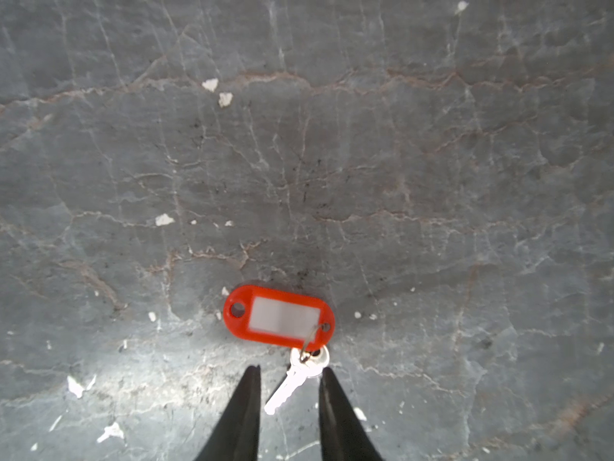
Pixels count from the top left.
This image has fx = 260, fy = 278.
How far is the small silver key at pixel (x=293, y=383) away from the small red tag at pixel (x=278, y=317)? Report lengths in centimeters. 3.1 cm.
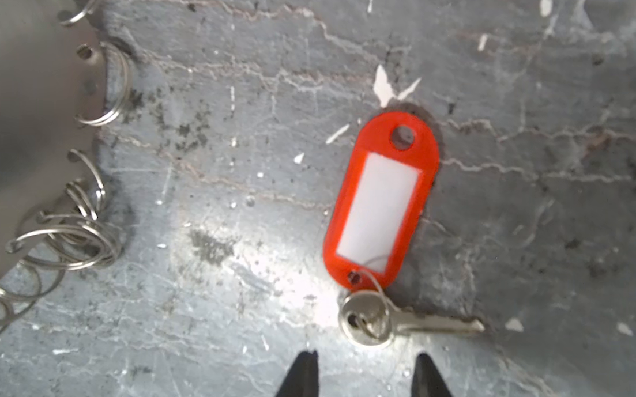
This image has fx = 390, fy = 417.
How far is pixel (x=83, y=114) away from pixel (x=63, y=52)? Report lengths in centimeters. 1.8 cm.
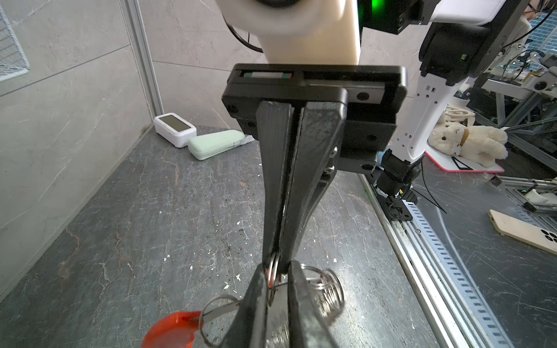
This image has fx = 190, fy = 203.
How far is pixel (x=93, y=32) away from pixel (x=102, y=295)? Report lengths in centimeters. 52.3 cm.
